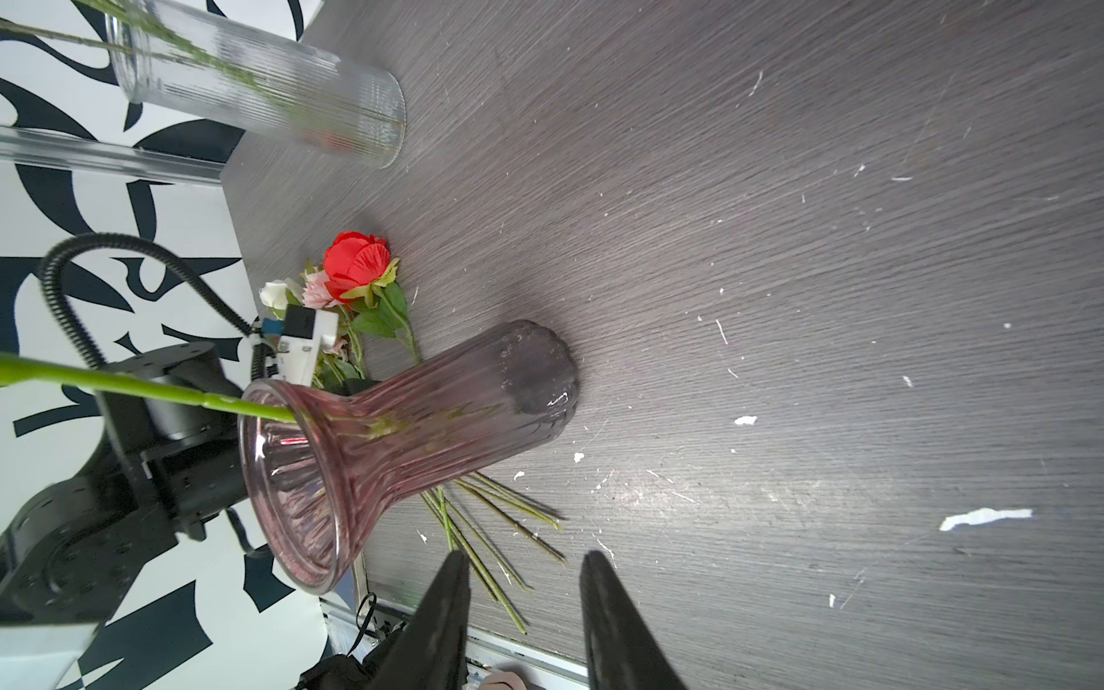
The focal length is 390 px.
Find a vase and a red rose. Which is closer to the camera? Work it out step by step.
Vase: pixel (197, 63), depth ≈ 28.3 cm
Red rose: pixel (358, 257), depth ≈ 41.8 cm
Comparison: 28.3 < 41.8
Answer: vase
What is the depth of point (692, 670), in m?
0.30
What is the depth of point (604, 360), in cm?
30.9
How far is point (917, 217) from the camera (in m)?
0.19
